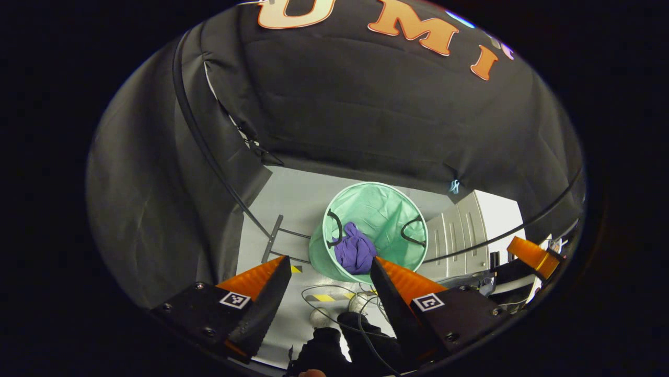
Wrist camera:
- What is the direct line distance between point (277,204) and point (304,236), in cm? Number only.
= 27.8
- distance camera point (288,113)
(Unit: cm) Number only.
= 72.4
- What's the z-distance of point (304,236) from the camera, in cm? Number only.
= 86.7
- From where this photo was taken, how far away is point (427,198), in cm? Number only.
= 111.7
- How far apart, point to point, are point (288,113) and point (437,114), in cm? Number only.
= 73.6
